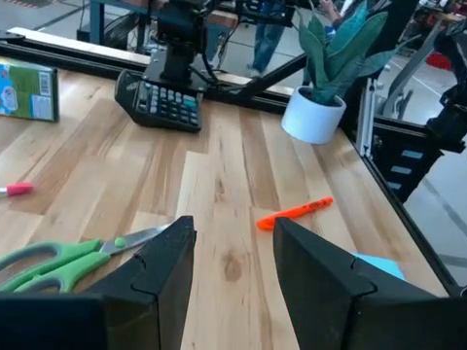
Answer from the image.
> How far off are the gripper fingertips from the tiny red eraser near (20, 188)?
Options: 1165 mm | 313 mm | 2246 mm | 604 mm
313 mm
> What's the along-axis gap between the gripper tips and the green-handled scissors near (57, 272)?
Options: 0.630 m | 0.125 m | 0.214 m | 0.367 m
0.125 m
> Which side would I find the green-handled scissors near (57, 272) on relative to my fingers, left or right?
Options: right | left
left
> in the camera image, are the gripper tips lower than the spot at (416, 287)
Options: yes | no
no
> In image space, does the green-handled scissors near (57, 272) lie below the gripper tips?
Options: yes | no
yes
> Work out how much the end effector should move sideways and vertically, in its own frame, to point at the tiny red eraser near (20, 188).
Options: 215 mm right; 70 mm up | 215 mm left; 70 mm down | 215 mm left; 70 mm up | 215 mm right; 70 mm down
215 mm left; 70 mm down
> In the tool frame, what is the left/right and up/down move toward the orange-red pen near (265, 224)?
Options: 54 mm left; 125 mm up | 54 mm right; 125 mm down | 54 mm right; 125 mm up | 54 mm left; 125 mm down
54 mm right; 125 mm down
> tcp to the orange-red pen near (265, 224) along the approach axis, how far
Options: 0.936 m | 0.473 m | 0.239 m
0.239 m
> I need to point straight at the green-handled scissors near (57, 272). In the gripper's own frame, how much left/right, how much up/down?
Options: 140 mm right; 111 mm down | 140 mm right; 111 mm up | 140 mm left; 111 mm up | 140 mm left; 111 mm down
140 mm left; 111 mm down
